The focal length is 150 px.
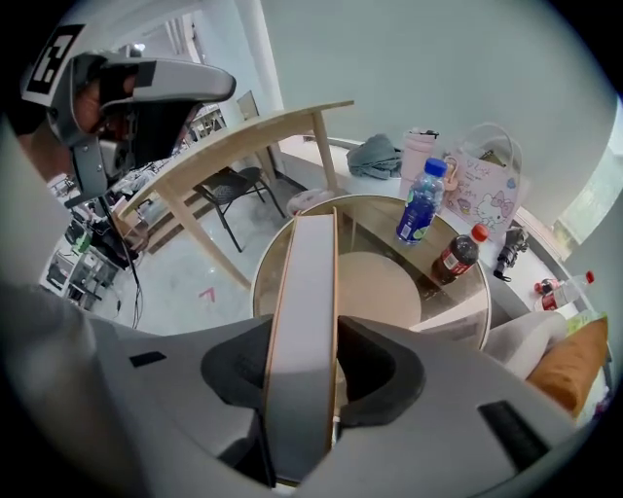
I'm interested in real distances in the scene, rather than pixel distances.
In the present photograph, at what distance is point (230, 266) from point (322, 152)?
66.3 cm

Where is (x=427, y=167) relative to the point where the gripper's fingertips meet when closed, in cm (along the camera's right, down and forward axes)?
(20.7, -19.0, 10.1)

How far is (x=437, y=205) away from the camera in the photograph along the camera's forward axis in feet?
0.786

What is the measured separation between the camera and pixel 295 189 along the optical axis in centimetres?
142.8

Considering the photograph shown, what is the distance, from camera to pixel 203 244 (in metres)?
0.474

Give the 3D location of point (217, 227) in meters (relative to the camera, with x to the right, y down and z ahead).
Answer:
(-1.028, -0.185, 1.385)

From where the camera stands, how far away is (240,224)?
1328 millimetres

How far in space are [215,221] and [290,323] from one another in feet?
5.830

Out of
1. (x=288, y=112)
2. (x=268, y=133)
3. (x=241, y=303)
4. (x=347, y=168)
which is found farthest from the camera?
(x=241, y=303)

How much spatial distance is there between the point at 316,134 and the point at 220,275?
115.1 cm

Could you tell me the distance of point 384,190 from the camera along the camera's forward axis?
0.585 meters

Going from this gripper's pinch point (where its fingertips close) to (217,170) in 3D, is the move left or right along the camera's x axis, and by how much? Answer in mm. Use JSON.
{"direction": "left", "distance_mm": 294}

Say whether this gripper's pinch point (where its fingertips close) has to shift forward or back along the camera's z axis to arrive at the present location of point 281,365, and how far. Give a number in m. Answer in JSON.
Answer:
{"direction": "back", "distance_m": 0.033}

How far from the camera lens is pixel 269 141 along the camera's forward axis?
16.12 inches

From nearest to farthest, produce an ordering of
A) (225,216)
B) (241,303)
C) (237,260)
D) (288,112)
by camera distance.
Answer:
(288,112)
(241,303)
(237,260)
(225,216)

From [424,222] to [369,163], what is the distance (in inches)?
18.36

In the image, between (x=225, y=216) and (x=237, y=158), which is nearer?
(x=237, y=158)

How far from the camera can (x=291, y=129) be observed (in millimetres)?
417

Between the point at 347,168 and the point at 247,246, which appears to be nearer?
the point at 347,168

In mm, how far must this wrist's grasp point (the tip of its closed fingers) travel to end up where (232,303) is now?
1027

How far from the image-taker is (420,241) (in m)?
0.329

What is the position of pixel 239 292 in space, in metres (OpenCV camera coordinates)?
(-0.521, 0.331, 0.932)

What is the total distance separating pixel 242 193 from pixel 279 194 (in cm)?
64.4

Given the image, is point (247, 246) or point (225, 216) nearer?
point (247, 246)

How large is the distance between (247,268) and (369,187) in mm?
958

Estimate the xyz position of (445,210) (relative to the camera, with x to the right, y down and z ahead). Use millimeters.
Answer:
(497, -130, 449)

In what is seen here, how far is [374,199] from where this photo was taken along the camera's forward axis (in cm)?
47.7
